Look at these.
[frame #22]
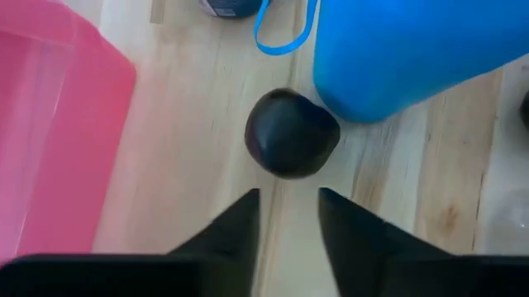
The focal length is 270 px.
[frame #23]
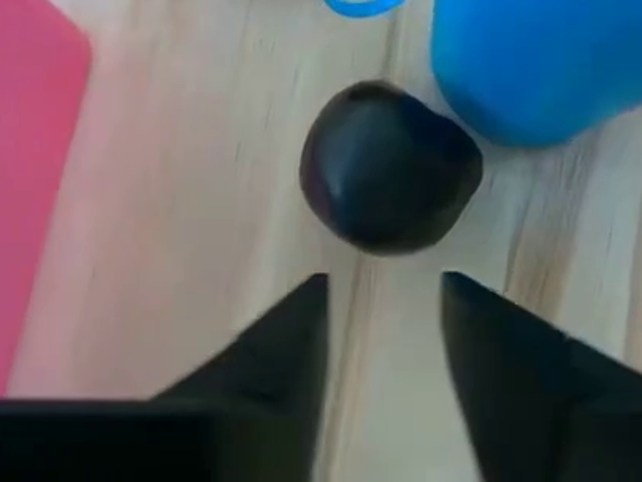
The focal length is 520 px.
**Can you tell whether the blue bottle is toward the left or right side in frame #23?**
right

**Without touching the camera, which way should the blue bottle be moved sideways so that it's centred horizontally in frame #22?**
left

